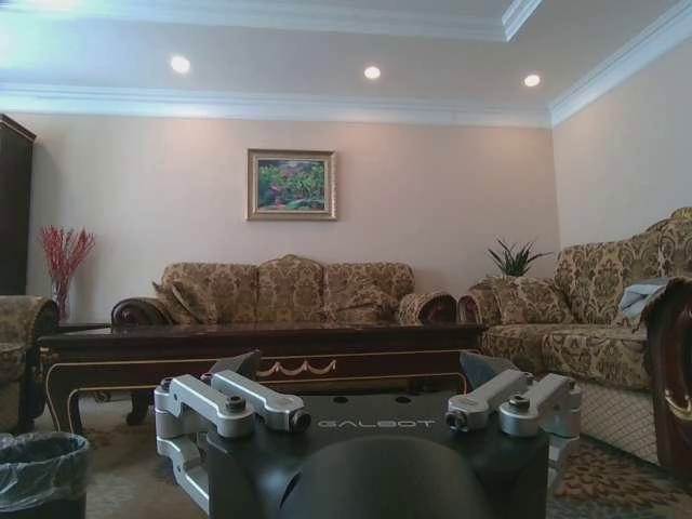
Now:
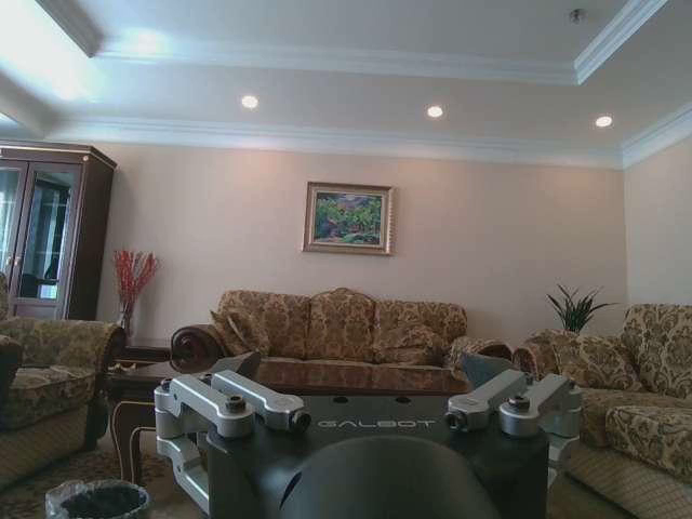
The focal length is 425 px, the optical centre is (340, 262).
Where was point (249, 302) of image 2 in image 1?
[193, 273]
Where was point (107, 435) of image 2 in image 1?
[45, 412]
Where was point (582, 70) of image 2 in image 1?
[509, 27]
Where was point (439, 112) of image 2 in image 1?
[376, 74]
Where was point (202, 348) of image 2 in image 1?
[145, 319]
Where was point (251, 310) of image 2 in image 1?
[196, 281]
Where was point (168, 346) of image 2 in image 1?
[108, 320]
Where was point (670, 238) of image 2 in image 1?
[595, 189]
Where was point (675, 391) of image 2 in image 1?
[601, 319]
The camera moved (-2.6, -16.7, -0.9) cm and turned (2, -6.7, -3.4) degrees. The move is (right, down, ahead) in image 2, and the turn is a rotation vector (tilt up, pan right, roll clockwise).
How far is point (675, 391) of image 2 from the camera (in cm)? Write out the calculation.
In image 1: (601, 319)
Lens distortion: small
With the camera's turn undone = (601, 319) rotated by (-2, 6.7, 3.4) degrees = (672, 358)
Parallax in y = 358 - 391 = -33 px
Pixels from centre = 358 - 262 = 96 px
Depth = (focal length · move down - pixels from centre · move ahead) / parallax = (425 · (-16.7) - 96 · (-0.9)) / (-33) = (-7097.5 - (-86.4)) / (-33) = -7011.1 / (-33) = 212.5 cm
